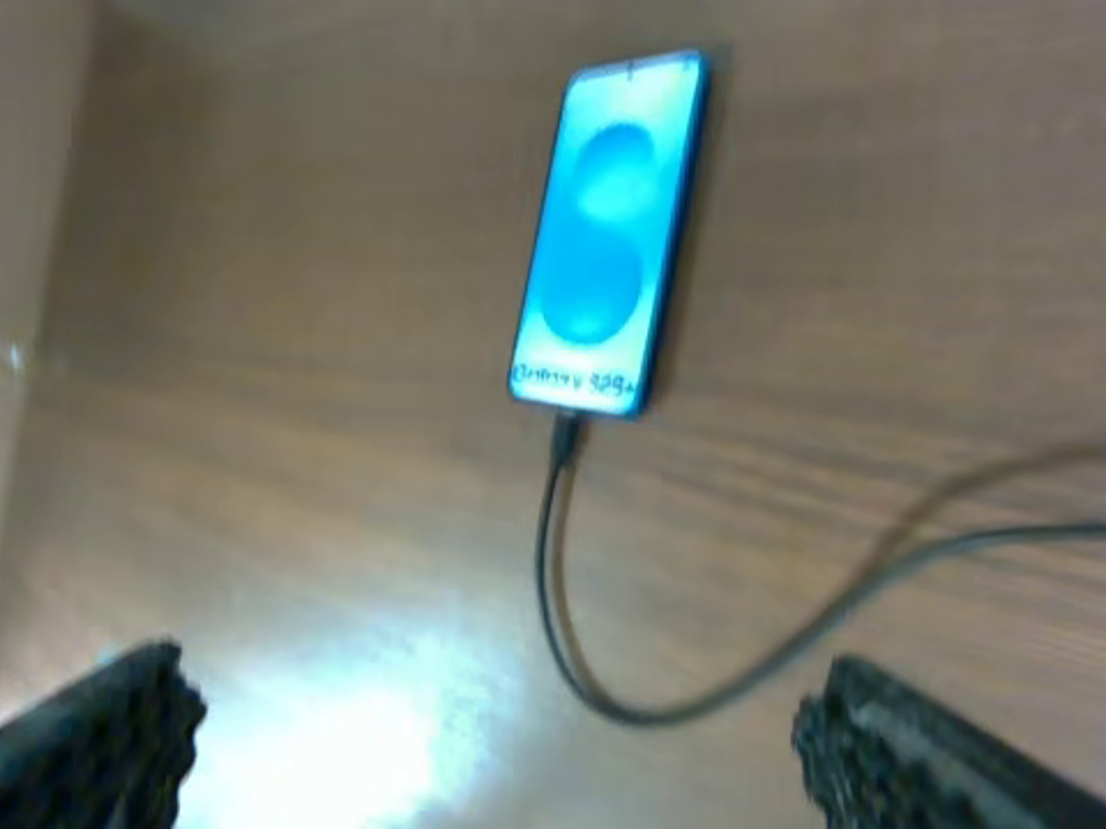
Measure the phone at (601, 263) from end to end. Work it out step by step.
Real span ≈ 16.2 cm
Endpoints: (573, 408), (643, 57)
Apparent span = √((643 - 573)² + (408 - 57)²) = 358 px
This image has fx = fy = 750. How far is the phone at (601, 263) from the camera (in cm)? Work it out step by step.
Distance = focal length · real span / apparent span = 750 · 16.2 / 358 = 33.9 cm
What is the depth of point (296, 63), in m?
0.546
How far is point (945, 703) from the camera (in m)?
0.239
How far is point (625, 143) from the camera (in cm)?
33.6
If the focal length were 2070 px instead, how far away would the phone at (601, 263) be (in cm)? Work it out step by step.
Distance = focal length · real span / apparent span = 2070 · 16.2 / 358 = 93.7 cm
